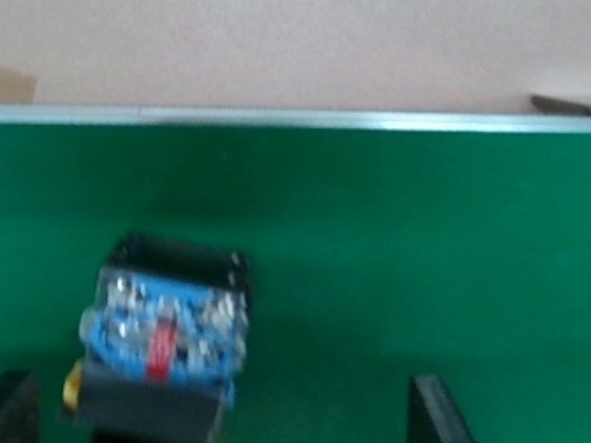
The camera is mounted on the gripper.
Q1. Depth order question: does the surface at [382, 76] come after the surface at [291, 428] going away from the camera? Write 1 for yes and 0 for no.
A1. 1

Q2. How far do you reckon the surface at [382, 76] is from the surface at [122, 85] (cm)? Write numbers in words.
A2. nine centimetres

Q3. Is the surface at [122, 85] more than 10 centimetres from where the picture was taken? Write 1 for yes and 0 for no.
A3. 1

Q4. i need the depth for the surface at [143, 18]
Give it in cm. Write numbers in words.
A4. twenty-two centimetres

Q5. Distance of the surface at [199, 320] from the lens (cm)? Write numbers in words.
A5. fourteen centimetres

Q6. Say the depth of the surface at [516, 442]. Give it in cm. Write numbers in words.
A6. nineteen centimetres

